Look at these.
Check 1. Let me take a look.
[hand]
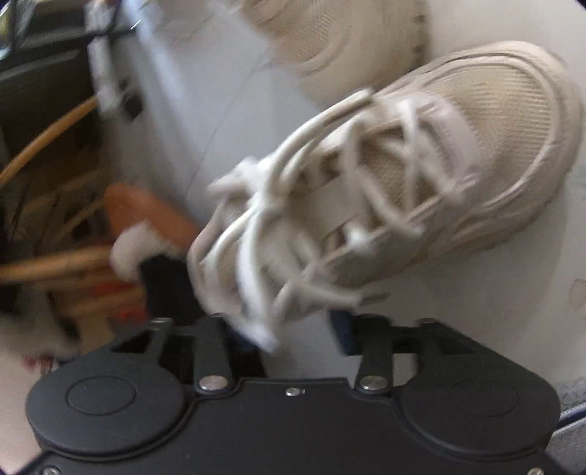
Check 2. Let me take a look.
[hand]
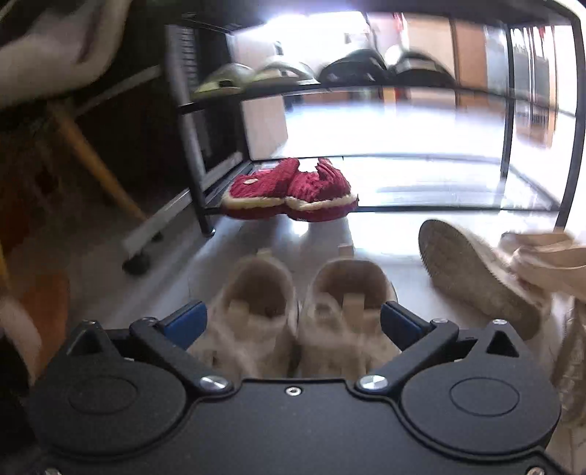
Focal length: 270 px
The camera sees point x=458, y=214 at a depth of 479 millimeters.
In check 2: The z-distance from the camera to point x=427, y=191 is 567 millimeters.
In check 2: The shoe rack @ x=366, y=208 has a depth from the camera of 448 millimeters.
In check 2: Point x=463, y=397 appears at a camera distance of 44 millimeters.
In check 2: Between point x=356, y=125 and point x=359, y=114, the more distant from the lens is point x=359, y=114.
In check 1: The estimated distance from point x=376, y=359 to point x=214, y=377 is 42 millimeters.
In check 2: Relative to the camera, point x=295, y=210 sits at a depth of 400 millimeters.
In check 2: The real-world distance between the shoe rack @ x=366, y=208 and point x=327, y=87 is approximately 209 millimeters.
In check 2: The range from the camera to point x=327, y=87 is 353 millimeters.
